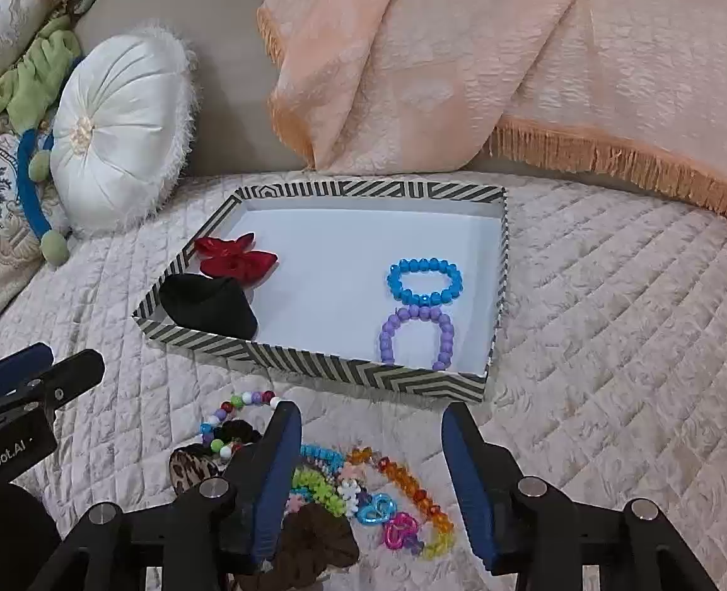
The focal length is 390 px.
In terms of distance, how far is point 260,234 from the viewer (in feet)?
1.465

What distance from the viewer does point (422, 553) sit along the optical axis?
0.183 meters

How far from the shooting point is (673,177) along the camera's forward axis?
355 mm

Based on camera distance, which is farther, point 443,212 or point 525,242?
point 443,212

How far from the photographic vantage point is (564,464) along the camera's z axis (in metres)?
0.206

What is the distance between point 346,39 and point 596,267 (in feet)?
1.269

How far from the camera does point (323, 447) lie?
24.9 cm

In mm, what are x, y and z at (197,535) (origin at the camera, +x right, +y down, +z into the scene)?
(-32, 45, 59)

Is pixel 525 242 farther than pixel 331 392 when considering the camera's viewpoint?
Yes

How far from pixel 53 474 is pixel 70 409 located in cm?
7.5

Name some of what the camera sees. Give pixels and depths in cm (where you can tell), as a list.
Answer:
- quilted bed (646, 372): 23.5 cm
- peach throw (520, 31): 32.5 cm
- black pouch (208, 306): 31.0 cm
- striped tray (337, 362): 26.1 cm
- red bow (236, 258): 38.5 cm
- blue bracelet (424, 280)

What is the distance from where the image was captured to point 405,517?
20.0 centimetres

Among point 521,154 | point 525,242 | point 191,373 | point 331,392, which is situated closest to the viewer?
point 331,392

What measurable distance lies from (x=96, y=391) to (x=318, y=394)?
0.243 metres

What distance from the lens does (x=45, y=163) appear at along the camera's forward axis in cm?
56.6

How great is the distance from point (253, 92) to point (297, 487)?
57.4 cm

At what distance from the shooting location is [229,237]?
18.08 inches

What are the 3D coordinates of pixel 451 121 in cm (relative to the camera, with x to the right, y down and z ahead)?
(10.4, -20.7, 42.1)
